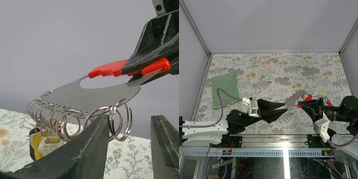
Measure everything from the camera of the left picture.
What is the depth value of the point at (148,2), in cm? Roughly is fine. Somewhere near 66cm.
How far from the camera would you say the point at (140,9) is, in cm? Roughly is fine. Estimated at 67cm.
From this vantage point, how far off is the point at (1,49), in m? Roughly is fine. 0.88m or so.
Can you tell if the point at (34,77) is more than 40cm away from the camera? Yes
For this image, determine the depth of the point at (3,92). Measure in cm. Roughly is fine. Roughly 95cm from the viewpoint.
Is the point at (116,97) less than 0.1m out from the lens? No
